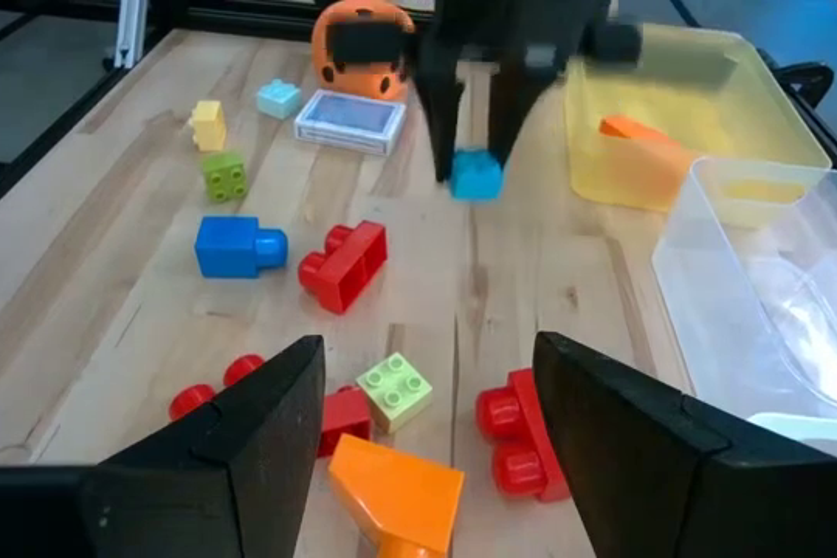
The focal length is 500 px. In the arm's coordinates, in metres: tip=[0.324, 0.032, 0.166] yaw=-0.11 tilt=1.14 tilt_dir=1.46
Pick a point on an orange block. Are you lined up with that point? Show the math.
Orange block: at (397, 489)
Where the gripper would land if lowered straight down: below the image
Gap right in the image ≈ -0.006 m
Gap up in the image ≈ 0.029 m
Image right, in the arm's axes = (cos(yaw), sin(yaw)) = (cos(-0.11), sin(-0.11)) = (0.994, -0.110)
Image up, in the arm's axes = (-sin(yaw), cos(yaw)) = (0.110, 0.994)
Move = gap right × image right + gap up × image up = -0.006 × (0.994, -0.110) + 0.029 × (0.110, 0.994) = (-0.003, 0.029) m
New position = tip + move = (0.324, 0.032) + (-0.003, 0.029) = (0.321, 0.061) m
Distance to move = √((-0.003)² + 0.029²) = 0.029 m
Lined up (within 0.02 m)? 0.029 ≥ 0.02, so no
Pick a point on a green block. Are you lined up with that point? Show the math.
Green block: at (392, 385)
Where the gripper would land if lowered straight down: below the image
Gap right in the image ≈ -0.008 m
Gap up in the image ≈ 0.092 m
Image right, in the arm's axes = (cos(yaw), sin(yaw)) = (cos(-0.11), sin(-0.11)) = (0.994, -0.110)
Image up, in the arm's axes = (-sin(yaw), cos(yaw)) = (0.110, 0.994)
Move = gap right × image right + gap up × image up = -0.008 × (0.994, -0.110) + 0.092 × (0.110, 0.994) = (0.002, 0.092) m
New position = tip + move = (0.324, 0.032) + (0.002, 0.092) = (0.326, 0.124) m
Distance to move = √(0.002² + 0.092²) = 0.092 m
Lined up (within 0.02 m)? 0.092 ≥ 0.02, so no
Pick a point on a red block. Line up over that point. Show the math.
Red block: at (338, 272)
Where the gripper would land if lowered straight down: below the image
Gap right in the image ≈ -0.044 m
Gap up in the image ≈ 0.165 m
Image right, in the arm's axes = (cos(yaw), sin(yaw)) = (cos(-0.11), sin(-0.11)) = (0.994, -0.110)
Image up, in the arm's axes = (-sin(yaw), cos(yaw)) = (0.110, 0.994)
Move = gap right × image right + gap up × image up = -0.044 × (0.994, -0.110) + 0.165 × (0.110, 0.994) = (-0.026, 0.169) m
New position = tip + move = (0.324, 0.032) + (-0.026, 0.169) = (0.298, 0.201) m
Distance to move = √((-0.026)² + 0.169²) = 0.171 m
Lined up before the move (within 0.02 m)? 0.171 ≥ 0.02, so no
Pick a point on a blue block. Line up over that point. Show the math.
Blue block: at (242, 248)
Where the gripper would land if lowered straight down: below the image
Gap right in the image ≈ -0.109 m
Gap up in the image ≈ 0.183 m
Image right, in the arm's axes = (cos(yaw), sin(yaw)) = (cos(-0.11), sin(-0.11)) = (0.994, -0.110)
Image up, in the arm's axes = (-sin(yaw), cos(yaw)) = (0.110, 0.994)
Move = gap right × image right + gap up × image up = -0.109 × (0.994, -0.110) + 0.183 × (0.110, 0.994) = (-0.088, 0.194) m
New position = tip + move = (0.324, 0.032) + (-0.088, 0.194) = (0.236, 0.226) m
Distance to move = √((-0.088)² + 0.194²) = 0.213 m
Lined up before the move (within 0.02 m)? 0.213 ≥ 0.02, so no
